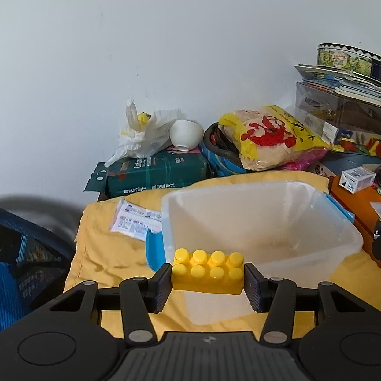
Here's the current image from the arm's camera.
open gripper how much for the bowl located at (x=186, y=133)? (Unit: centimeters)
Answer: 9.4
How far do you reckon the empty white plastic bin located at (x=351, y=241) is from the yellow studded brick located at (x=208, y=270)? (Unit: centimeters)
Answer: 25.3
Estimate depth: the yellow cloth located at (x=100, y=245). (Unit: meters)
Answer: 0.429
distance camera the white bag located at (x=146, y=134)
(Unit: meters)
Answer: 0.541
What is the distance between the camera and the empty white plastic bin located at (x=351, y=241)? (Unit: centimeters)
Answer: 28.1
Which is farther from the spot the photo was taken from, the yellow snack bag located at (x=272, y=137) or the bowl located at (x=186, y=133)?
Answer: bowl
